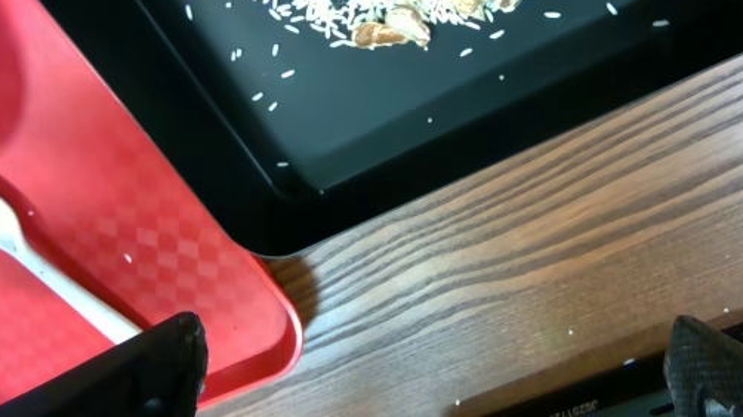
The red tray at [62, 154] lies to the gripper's left.
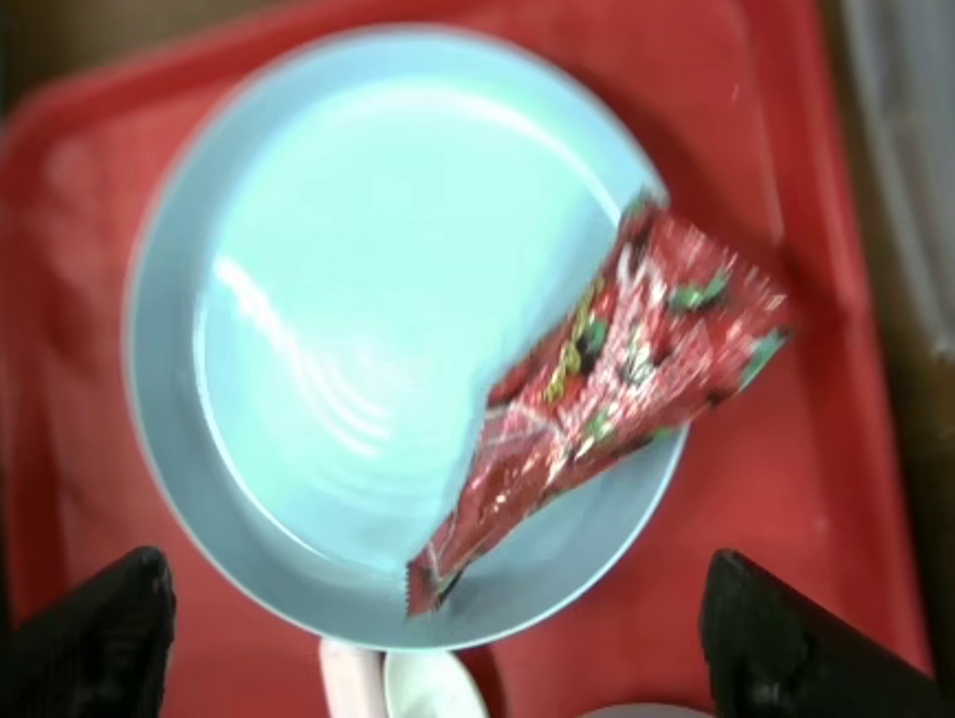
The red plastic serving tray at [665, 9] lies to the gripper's right.
